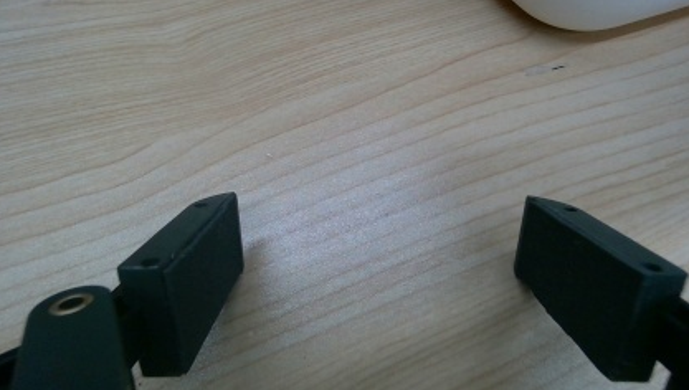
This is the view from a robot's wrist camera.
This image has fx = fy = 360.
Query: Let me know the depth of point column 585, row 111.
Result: 5.2 in.
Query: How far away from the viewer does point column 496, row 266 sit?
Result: Looks like 4.1 in.
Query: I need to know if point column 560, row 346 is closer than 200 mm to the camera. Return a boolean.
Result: True
